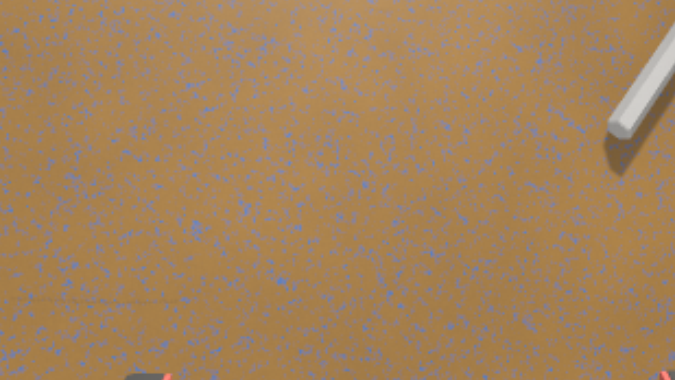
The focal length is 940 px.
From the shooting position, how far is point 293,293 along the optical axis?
0.714 ft

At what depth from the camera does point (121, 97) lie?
8.92 inches

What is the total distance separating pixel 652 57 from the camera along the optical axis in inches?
9.77

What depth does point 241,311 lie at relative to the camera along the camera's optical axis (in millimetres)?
215

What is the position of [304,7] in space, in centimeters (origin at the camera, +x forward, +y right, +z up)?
(24.1, -0.8, 4.6)

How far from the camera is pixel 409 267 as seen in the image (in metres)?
0.22

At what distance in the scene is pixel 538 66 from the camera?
0.25 m

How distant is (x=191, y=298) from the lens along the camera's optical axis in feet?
0.70

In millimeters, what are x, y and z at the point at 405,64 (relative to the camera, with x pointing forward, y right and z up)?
(240, 17, 32)

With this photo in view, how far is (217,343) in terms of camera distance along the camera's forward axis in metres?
0.21

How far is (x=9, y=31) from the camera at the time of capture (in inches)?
8.96

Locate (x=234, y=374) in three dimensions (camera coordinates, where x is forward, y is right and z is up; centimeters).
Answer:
(21.0, -2.3, -4.1)
